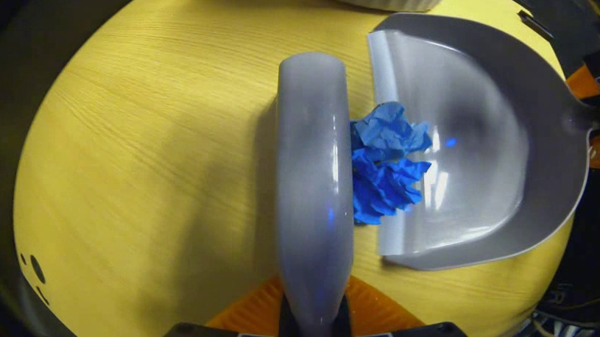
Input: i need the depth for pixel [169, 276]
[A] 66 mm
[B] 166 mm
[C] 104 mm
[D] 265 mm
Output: [B] 166 mm
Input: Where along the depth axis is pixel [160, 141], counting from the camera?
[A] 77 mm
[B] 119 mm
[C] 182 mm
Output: [C] 182 mm
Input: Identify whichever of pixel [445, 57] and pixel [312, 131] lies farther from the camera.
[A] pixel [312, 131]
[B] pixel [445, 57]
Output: [B] pixel [445, 57]
